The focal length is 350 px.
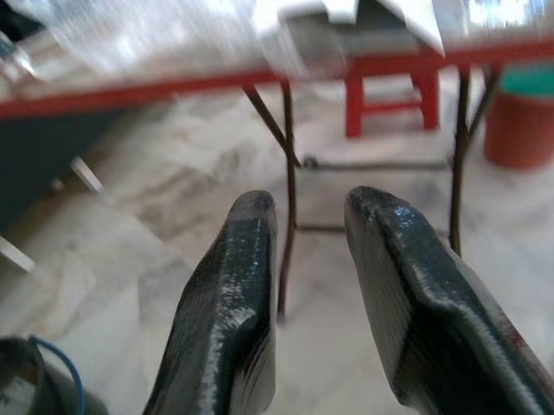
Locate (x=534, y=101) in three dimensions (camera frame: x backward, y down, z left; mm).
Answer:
(-851, -258, -628)

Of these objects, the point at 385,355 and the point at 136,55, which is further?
the point at 136,55

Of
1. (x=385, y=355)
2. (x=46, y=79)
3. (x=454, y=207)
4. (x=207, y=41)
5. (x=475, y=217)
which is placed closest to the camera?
(x=385, y=355)

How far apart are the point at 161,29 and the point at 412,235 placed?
0.233 metres

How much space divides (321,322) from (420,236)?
86.1cm

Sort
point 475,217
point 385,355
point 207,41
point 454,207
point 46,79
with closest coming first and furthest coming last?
1. point 385,355
2. point 207,41
3. point 46,79
4. point 454,207
5. point 475,217

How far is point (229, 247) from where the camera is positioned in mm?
64

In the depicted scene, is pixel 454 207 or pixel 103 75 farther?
pixel 454 207

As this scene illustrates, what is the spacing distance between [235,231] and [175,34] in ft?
0.687

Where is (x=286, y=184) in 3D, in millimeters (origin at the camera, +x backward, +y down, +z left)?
(-1303, -81, -32)

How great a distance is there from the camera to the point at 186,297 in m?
0.061

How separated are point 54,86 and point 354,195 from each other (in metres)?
0.303

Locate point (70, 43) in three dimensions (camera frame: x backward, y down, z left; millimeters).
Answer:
(-258, -121, 154)

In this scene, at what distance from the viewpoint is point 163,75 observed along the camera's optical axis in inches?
9.47

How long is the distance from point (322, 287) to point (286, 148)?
15.49 inches

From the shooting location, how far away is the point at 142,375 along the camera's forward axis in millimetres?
879

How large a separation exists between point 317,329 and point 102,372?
573 mm

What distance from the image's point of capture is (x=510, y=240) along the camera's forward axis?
913mm

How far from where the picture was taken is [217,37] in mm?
213

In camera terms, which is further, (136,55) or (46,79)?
(46,79)

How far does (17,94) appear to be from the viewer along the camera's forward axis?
312mm

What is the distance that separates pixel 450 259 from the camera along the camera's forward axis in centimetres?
6.2

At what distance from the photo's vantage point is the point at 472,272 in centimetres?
6.1
